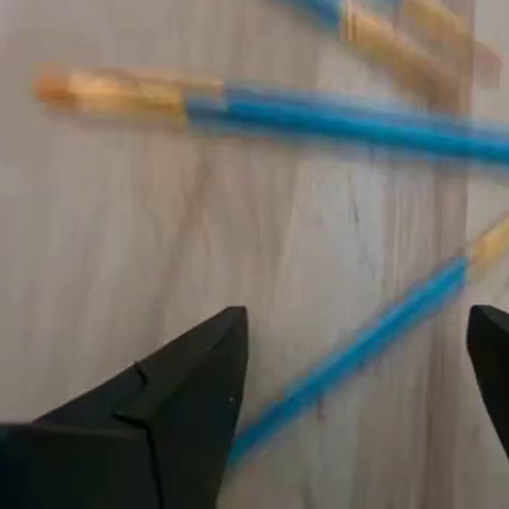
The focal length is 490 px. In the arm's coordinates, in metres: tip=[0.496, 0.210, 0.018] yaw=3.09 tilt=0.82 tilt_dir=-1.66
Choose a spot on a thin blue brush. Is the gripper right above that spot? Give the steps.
Thin blue brush: pixel (353, 358)
Going straight down, the gripper lands at: (352, 332)
Offset right in the image ~ 0.000 m
Offset up in the image ~ -0.006 m
Image right, in the arm's axes = (cos(yaw), sin(yaw)) = (cos(3.09), sin(3.09)) = (-0.999, 0.052)
Image up, in the arm's axes = (-sin(yaw), cos(yaw)) = (-0.052, -0.999)
Move = offset right * image right + offset up * image up = 0.000 * (-0.999, 0.052) + (-0.006) * (-0.052, -0.999) = (0.000, 0.006) m
Target = tip + move = (0.496, 0.210) + (0.000, 0.006) = (0.496, 0.216) m
Length of the move = sqrt(0.000**2 + 0.006**2) = 0.006 m
Lined up (within 0.02 m)? 0.006 < 0.02, so yes
